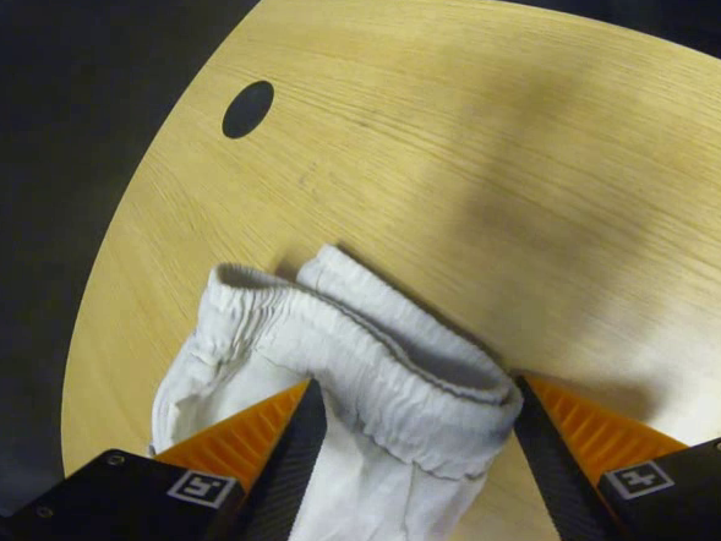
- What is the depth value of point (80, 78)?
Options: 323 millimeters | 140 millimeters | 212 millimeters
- 323 millimeters
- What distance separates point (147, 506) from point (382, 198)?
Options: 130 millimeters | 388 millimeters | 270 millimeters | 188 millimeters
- 188 millimeters
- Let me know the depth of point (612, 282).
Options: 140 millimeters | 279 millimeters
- 140 millimeters
